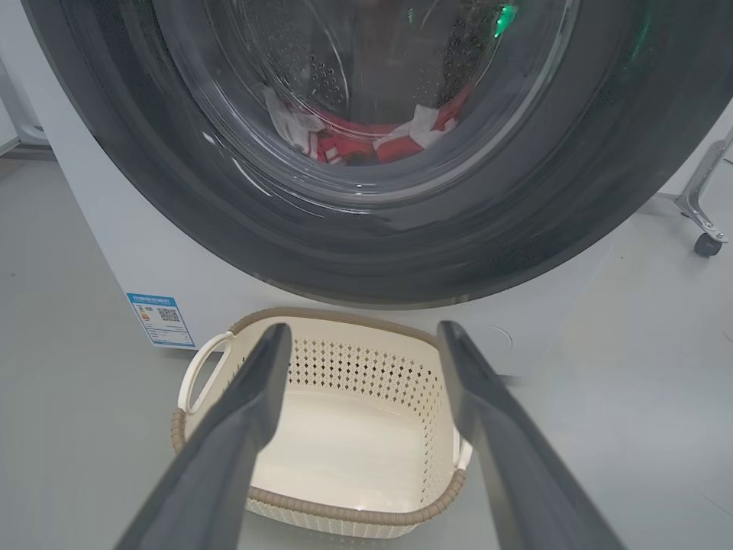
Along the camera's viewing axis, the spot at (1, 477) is 15.5 in out.
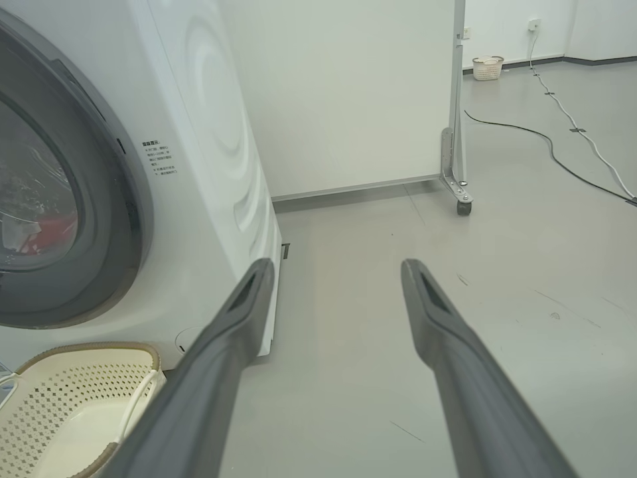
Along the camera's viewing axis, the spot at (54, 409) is 22.0 in out.
